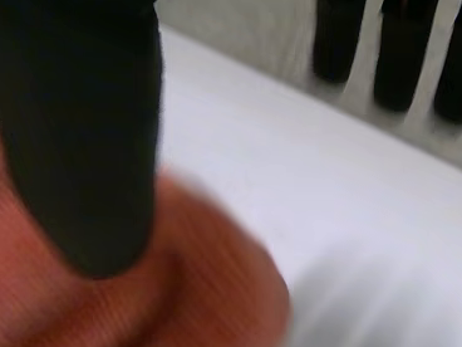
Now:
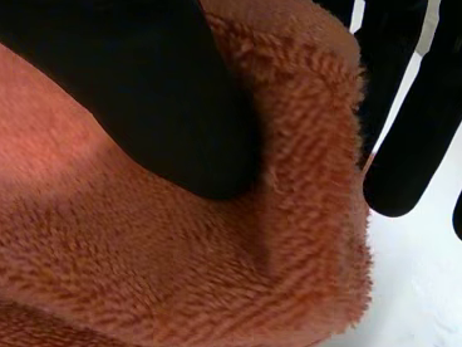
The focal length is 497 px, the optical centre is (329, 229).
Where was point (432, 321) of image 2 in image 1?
out of view
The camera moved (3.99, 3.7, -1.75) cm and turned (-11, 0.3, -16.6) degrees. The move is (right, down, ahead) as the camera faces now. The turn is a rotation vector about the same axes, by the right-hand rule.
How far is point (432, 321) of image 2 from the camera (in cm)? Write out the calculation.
In image 1: out of view, so can't triangulate
Depth by eye ~ 27.7 cm
